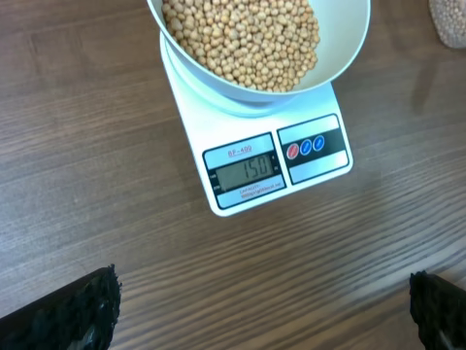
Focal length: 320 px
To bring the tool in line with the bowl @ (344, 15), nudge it right.
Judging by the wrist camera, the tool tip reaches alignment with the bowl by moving up.
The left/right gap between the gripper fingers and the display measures 2.7 cm to the left.
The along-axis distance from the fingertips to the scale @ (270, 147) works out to 20.8 cm.
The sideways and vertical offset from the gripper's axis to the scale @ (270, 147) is 0.3 cm to the left and 3.5 cm down.
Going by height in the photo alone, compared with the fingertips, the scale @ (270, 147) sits higher.
